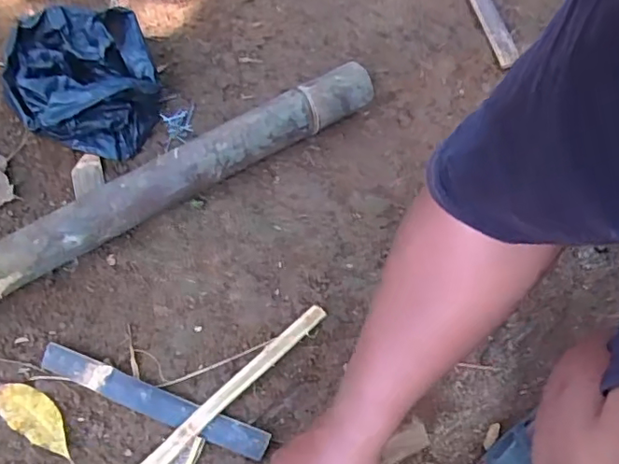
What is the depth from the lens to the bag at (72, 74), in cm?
66.4
